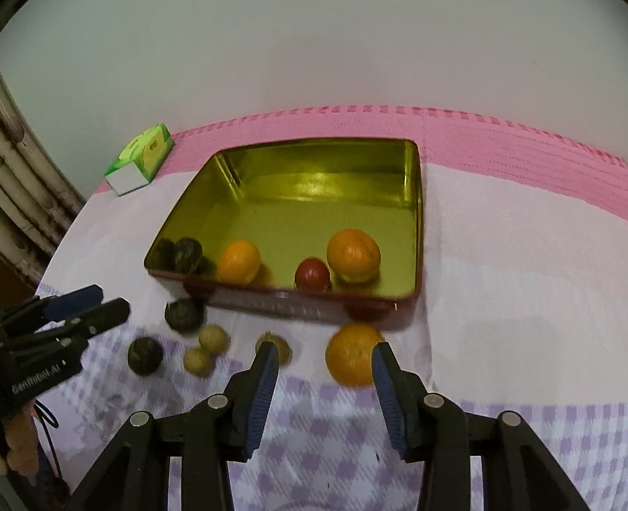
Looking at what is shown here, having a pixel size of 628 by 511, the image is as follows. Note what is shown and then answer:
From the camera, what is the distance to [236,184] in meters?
0.331

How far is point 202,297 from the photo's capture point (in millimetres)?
218

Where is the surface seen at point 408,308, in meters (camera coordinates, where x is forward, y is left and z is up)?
(0.157, -0.058, -0.032)

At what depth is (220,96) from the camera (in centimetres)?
43.4

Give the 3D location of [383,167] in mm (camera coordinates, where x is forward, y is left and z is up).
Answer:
(274, -73, 95)

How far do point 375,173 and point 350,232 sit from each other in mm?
116

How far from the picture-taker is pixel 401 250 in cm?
22.6

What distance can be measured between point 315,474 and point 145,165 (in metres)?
0.502

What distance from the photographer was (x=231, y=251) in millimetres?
222

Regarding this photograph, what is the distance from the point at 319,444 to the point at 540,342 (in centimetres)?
18.6

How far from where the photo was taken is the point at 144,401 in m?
0.188

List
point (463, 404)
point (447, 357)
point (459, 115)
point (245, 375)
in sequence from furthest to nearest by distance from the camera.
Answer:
point (459, 115), point (447, 357), point (463, 404), point (245, 375)

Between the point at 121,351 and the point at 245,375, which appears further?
the point at 121,351

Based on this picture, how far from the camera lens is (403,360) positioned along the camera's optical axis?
172 mm

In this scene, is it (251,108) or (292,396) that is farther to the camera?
(251,108)

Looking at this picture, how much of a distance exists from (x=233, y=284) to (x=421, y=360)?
14.0 cm

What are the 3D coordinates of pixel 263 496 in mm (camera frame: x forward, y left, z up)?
(132, 38, -166)

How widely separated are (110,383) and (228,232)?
214mm

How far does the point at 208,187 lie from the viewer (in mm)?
301

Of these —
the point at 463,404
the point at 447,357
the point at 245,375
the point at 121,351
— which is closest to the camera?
the point at 245,375

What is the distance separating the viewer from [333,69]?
0.354 meters

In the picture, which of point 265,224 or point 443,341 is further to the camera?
point 265,224

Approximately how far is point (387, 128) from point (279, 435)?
37.9 cm
